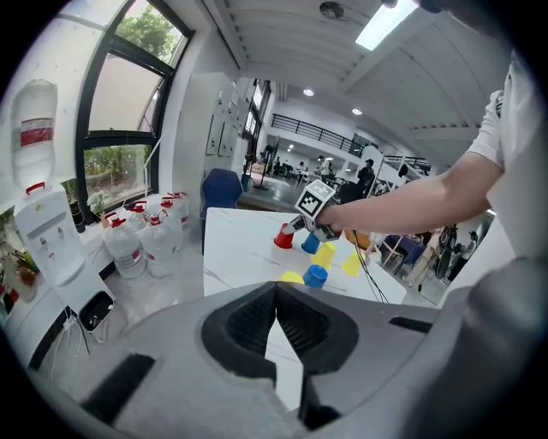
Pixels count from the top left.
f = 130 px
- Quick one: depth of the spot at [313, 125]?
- I'd say 427.3 centimeters.
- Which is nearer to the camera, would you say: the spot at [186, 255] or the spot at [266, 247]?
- The spot at [266, 247] is in front.
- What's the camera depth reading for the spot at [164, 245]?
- I'd estimate 82.4 centimeters.
